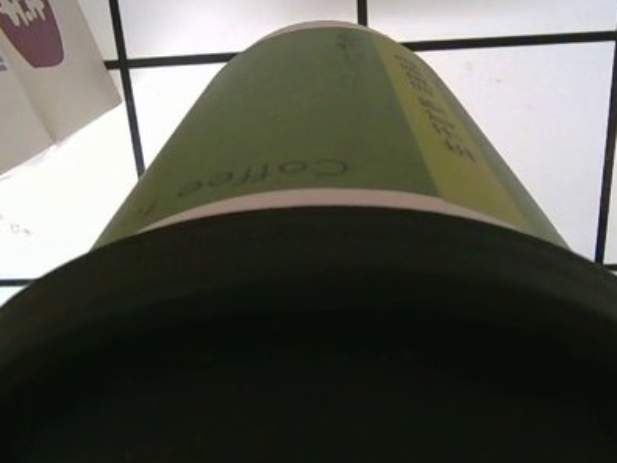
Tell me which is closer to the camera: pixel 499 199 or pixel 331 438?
pixel 331 438

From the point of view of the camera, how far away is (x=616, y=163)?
0.833ft

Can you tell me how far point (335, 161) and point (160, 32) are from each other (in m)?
0.204

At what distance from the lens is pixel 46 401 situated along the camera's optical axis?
0.063 metres

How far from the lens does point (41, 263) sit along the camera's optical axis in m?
0.295

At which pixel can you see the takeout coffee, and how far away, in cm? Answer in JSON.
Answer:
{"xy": [313, 150], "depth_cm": 7.1}

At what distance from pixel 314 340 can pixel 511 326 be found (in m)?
0.017

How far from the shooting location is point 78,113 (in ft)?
0.751

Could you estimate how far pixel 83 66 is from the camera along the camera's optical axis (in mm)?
239

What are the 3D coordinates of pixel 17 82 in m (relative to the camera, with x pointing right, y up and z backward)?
(-0.095, 0.049, -0.198)

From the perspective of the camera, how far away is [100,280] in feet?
0.181

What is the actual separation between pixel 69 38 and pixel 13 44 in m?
0.035

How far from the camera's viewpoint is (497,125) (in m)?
0.252

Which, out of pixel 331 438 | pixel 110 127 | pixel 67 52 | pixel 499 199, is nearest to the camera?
pixel 331 438

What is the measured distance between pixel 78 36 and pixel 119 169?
2.34 inches

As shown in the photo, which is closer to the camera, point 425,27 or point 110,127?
point 425,27

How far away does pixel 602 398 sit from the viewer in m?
0.063

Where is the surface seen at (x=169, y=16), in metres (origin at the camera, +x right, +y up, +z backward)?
(-0.056, 0.087, -0.245)
